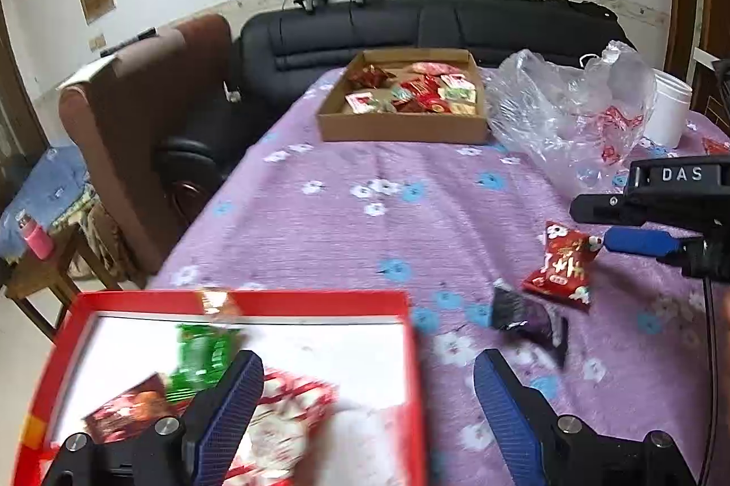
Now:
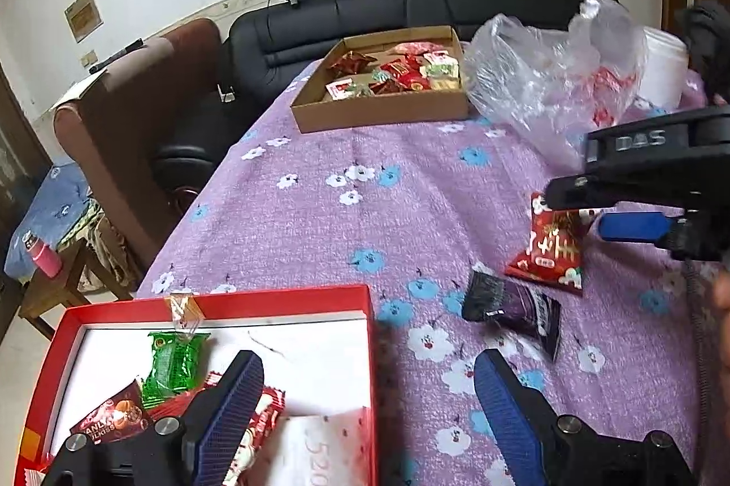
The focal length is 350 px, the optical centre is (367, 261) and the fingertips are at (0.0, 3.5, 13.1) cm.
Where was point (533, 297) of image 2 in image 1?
[548, 312]
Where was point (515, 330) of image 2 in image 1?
[531, 341]
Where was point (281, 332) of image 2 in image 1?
[314, 332]
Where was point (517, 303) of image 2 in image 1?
[534, 317]
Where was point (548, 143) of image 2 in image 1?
[563, 176]
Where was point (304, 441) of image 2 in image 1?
[348, 434]
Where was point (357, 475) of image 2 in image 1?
[398, 466]
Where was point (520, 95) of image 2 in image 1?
[540, 129]
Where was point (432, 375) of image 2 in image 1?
[456, 378]
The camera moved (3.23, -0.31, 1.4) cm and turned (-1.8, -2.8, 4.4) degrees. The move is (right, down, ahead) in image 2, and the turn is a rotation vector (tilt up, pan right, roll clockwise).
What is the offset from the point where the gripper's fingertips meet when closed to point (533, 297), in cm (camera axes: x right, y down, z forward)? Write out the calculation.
In image 1: (548, 312)
Lens distortion: too large to triangulate
Estimated depth ≈ 17.0 cm
Right of the camera ≈ 8.8 cm
Down from the camera ≈ 1.9 cm
Offset = (right, down, depth) − fingertips = (8.8, 1.9, 17.0) − (0.0, 3.5, 13.1) = (8.8, -1.6, 3.9) cm
Would the fingertips close on that exact spot? no
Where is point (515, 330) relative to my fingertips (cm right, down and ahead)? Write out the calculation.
In image 1: (531, 341)
Lens distortion: too large to triangulate
Estimated depth ≈ 17.2 cm
Right of the camera ≈ 7.8 cm
Down from the camera ≈ 3.7 cm
Offset = (right, down, depth) − fingertips = (7.8, 3.7, 17.2) − (0.0, 3.5, 13.1) = (7.8, 0.2, 4.1) cm
Would the fingertips close on that exact spot? no
